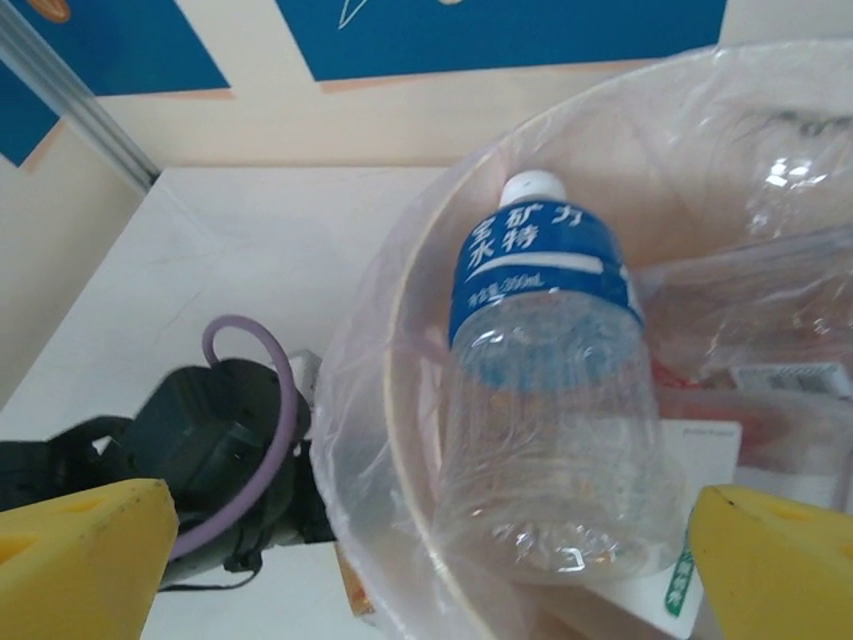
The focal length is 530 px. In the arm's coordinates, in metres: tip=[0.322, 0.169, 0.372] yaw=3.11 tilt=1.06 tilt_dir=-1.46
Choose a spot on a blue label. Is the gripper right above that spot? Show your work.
Blue label: pixel (544, 267)
Going straight down, the gripper lands at: (488, 562)
Error right in the image ≈ 0.027 m
Error up in the image ≈ 0.084 m
Image right, in the arm's axes = (cos(yaw), sin(yaw)) = (cos(3.11), sin(3.11)) = (-1.000, 0.032)
Image up, in the arm's axes = (-sin(yaw), cos(yaw)) = (-0.032, -1.000)
Move = error right × image right + error up × image up = 0.027 × (-1.000, 0.032) + 0.084 × (-0.032, -1.000) = (-0.030, -0.083) m
Target = tip + move = (0.322, 0.169) + (-0.030, -0.083) = (0.292, 0.086) m
Length of the move = √((-0.030)² + (-0.083)²) = 0.088 m
Lined up (within 0.02 m)? 0.088 ≥ 0.02, so no
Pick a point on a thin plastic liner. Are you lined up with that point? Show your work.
Thin plastic liner: pixel (353, 440)
Going straight down, the gripper lands at: (488, 562)
Error right in the image ≈ -0.040 m
Error up in the image ≈ 0.037 m
Image right, in the arm's axes = (cos(yaw), sin(yaw)) = (cos(3.11), sin(3.11)) = (-1.000, 0.032)
Image up, in the arm's axes = (-sin(yaw), cos(yaw)) = (-0.032, -1.000)
Move = error right × image right + error up × image up = -0.040 × (-1.000, 0.032) + 0.037 × (-0.032, -1.000) = (0.039, -0.038) m
Target = tip + move = (0.322, 0.169) + (0.039, -0.038) = (0.361, 0.131) m
Length of the move = √(0.039² + (-0.038)²) = 0.054 m
Lined up (within 0.02 m)? 0.054 ≥ 0.02, so no
